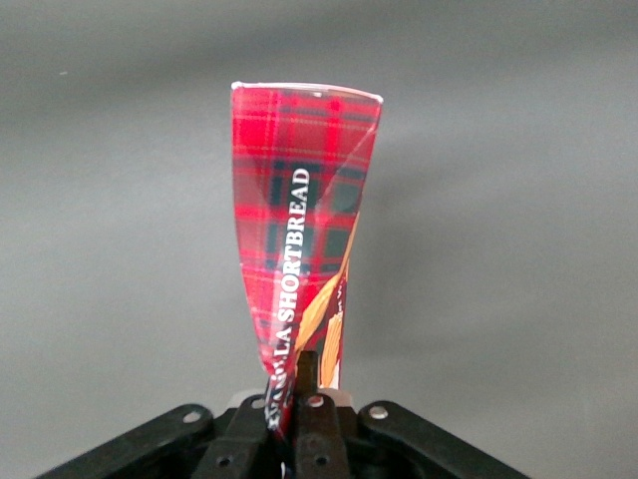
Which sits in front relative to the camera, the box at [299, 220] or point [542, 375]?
The box at [299, 220].
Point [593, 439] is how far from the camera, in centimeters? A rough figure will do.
48 cm.
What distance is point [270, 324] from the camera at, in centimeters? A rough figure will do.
11 cm.
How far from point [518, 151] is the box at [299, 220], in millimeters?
368 mm.
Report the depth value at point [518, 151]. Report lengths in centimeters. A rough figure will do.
39 cm.
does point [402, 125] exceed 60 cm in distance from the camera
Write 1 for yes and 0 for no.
0
